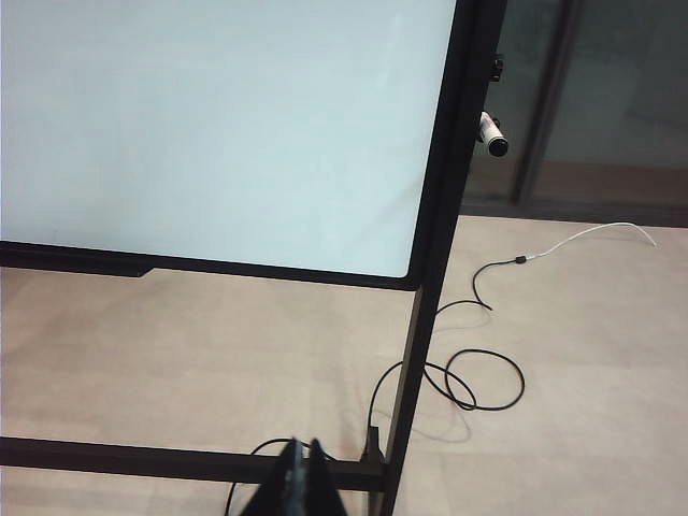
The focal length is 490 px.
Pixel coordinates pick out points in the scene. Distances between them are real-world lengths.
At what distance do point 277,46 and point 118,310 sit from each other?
1.302 metres

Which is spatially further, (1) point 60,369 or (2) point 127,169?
(1) point 60,369

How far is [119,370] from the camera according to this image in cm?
128.1

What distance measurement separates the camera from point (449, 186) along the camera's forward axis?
0.453 metres

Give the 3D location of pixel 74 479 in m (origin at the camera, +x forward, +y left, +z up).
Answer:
(1.015, 0.571, -0.464)

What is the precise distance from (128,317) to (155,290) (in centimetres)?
14.1

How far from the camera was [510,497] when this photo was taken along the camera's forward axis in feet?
3.449

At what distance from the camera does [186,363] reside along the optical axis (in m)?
1.316

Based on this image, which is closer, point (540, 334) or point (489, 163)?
point (540, 334)

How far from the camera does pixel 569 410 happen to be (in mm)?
1271

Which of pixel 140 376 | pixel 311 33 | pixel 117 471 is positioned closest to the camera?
pixel 311 33

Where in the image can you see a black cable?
(472, 376)

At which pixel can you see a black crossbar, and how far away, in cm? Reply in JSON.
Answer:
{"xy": [162, 459], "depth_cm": 70.2}

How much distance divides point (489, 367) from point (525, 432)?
222 millimetres

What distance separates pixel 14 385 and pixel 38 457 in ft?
2.092

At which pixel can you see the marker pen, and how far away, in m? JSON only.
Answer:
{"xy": [492, 133], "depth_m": 0.400}

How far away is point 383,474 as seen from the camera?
0.712m

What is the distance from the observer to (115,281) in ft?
5.282

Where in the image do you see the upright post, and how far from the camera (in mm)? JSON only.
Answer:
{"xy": [431, 269], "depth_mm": 503}

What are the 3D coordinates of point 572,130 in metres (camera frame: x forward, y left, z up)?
(2.066, -0.934, 0.529)

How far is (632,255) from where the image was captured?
6.515 feet
